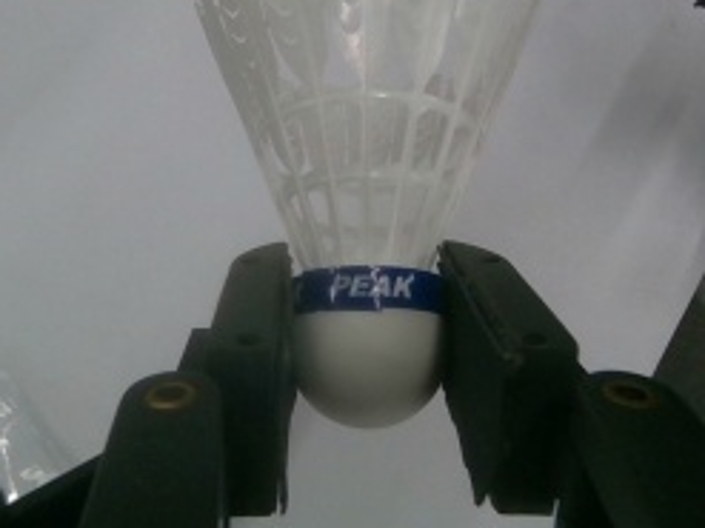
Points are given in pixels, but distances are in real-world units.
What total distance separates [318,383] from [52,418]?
229 mm

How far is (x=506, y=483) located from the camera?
81 mm

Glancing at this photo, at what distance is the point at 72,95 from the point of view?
12.02 inches

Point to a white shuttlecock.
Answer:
(366,201)

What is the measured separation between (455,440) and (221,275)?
15.3cm

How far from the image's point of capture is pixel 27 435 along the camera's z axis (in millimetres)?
268

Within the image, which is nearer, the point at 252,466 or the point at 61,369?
the point at 252,466

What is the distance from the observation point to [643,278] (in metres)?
0.406

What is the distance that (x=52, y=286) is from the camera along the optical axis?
0.932 feet

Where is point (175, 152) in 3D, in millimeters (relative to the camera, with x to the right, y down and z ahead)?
(-93, -58, 318)

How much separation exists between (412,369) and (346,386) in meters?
0.010

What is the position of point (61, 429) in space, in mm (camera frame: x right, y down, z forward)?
(-133, 76, 273)

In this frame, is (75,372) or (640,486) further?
(75,372)

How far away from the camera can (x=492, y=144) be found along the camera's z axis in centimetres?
38.7

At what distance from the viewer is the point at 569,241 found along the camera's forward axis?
0.392 meters

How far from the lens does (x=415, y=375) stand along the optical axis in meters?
0.094

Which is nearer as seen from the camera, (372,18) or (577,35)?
(372,18)
